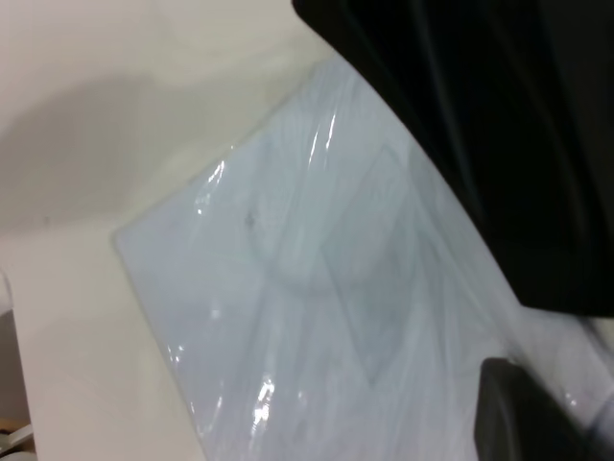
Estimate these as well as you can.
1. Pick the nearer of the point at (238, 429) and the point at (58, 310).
point at (238, 429)
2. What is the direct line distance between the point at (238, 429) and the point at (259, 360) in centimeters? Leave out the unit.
3.6
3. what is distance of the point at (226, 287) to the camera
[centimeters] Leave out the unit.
34.2
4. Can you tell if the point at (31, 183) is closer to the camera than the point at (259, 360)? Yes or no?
no
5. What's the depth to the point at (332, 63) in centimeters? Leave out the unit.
38.2
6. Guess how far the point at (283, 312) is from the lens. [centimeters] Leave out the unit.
32.1
